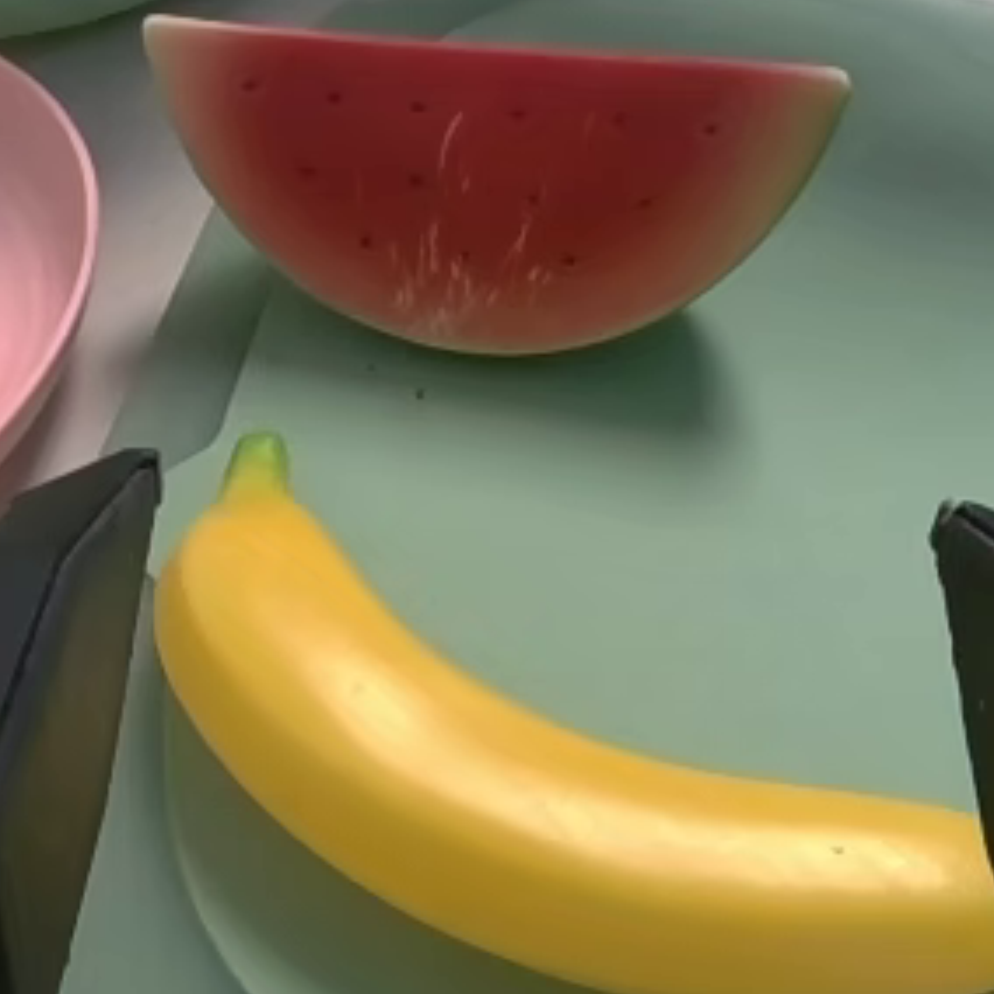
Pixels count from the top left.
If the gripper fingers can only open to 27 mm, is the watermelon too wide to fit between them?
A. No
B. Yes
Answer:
B.
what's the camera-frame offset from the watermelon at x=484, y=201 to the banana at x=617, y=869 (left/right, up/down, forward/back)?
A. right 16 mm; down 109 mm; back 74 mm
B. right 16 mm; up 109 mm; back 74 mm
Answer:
A.
